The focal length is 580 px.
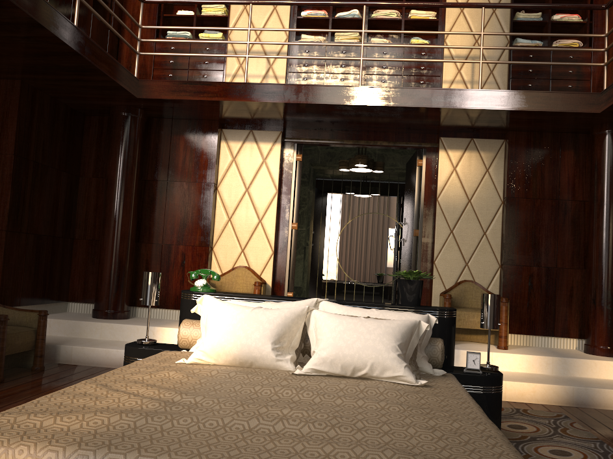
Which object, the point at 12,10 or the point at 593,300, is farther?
the point at 593,300

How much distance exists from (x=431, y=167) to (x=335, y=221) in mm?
2086

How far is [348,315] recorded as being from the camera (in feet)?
8.97

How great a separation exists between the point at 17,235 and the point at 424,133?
371 cm

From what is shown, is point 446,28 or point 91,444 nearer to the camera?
point 91,444

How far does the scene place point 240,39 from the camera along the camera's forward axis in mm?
5670

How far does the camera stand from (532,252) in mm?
5126

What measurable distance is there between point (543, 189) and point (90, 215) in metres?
4.26

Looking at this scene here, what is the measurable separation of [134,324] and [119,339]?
171 mm

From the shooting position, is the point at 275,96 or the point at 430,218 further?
the point at 430,218

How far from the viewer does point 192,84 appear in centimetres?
491

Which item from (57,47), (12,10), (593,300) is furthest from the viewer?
(593,300)

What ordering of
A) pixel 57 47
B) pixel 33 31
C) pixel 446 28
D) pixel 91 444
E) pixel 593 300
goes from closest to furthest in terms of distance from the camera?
1. pixel 91 444
2. pixel 33 31
3. pixel 57 47
4. pixel 593 300
5. pixel 446 28

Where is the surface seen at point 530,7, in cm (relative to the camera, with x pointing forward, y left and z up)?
(469, -182, 181)

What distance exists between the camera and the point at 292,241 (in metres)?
5.63

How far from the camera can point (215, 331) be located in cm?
249

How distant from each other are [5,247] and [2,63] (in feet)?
4.59

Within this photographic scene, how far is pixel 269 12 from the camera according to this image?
5.66m

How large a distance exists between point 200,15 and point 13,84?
2.05 metres

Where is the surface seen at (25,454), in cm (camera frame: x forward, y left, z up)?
(133, 65, -52)

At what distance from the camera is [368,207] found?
24.1 feet

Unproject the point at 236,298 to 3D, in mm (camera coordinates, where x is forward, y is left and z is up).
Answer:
(3220, 388, -388)

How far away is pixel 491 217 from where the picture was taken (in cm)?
528
